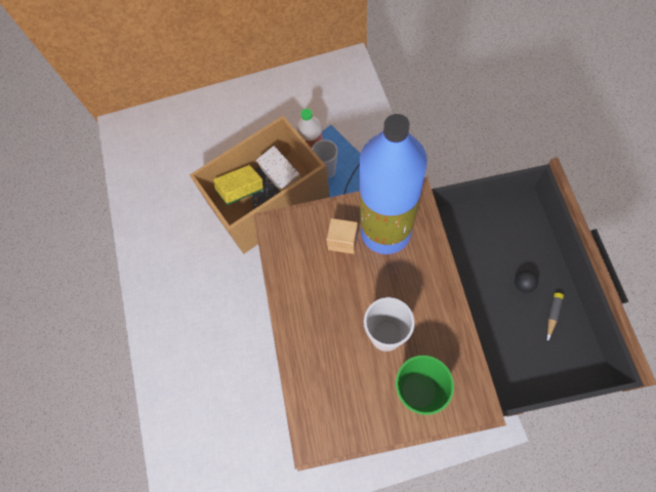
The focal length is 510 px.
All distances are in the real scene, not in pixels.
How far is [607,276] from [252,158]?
949 millimetres

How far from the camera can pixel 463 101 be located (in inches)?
100.04

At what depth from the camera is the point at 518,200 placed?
98.8cm

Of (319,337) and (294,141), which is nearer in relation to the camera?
(319,337)

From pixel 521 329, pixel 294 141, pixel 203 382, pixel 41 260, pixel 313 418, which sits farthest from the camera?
pixel 41 260

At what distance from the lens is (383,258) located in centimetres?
86.1

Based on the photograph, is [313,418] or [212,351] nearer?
[313,418]

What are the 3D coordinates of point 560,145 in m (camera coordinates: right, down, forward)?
(1.105, -0.480, 2.415)

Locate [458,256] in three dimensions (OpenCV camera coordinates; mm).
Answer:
(246, 20, 954)

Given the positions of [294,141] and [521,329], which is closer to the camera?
[521,329]

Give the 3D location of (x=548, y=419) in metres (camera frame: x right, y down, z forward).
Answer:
(0.859, 0.676, 1.974)

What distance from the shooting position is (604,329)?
0.85m

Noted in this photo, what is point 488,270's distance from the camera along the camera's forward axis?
94.1 cm

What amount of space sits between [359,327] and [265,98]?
1.03m

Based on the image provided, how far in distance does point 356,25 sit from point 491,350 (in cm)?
114.4

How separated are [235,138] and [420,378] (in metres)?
1.04

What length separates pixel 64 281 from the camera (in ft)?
7.63

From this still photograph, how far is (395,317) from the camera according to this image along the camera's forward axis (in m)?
0.79

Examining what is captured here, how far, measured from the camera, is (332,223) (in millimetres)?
838

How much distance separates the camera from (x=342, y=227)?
0.83 metres

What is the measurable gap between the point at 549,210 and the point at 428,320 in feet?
1.12

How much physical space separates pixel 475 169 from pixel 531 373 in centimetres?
167.1

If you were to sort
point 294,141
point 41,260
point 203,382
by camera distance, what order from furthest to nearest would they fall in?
point 41,260 → point 294,141 → point 203,382
